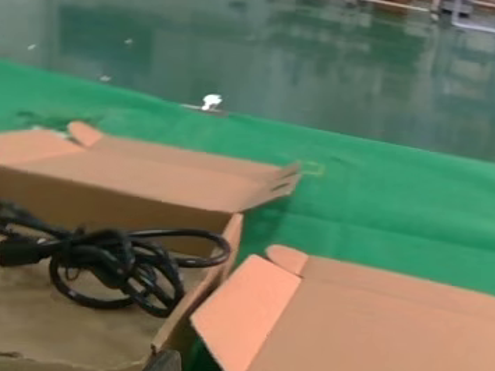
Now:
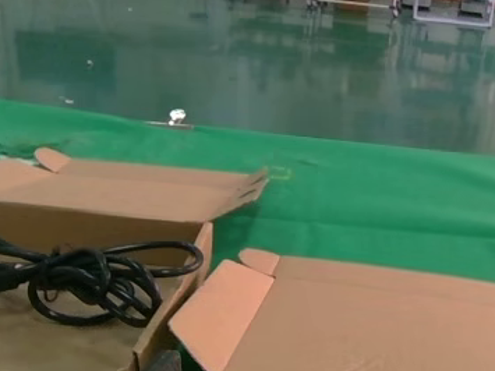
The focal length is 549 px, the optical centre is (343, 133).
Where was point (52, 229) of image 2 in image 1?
[78, 205]
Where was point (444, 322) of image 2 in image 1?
[479, 345]
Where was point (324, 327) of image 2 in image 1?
[352, 337]
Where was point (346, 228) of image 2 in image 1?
[378, 232]
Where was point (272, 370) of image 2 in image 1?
out of view
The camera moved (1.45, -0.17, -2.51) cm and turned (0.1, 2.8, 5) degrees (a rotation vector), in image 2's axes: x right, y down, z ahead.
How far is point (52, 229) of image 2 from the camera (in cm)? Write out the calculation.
Same point in image 1: (78, 205)
Lens distortion: small
With the camera's turn undone = (78, 205) rotated by (-0.1, -2.8, -5) degrees = (52, 232)
Shift in y = 232 - 229 = 3 px, too small to triangulate
Depth by eye ≈ 49.8 cm
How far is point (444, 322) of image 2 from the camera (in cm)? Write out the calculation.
Same point in image 1: (479, 345)
Lens distortion: small
With the camera's turn undone = (479, 345) rotated by (-0.1, -2.8, -5) degrees = (469, 332)
Shift in x = 469 - 444 = 25 px
Pixels from centre = 469 - 343 = 126 px
Depth = (focal length × move right - pixels from centre × move ahead) / shift = (549 × 1.45 - 126 × (-2.51)) / 25 = (796.05 - (-316.26)) / 25 = 1112.31 / 25 = 44.5 cm
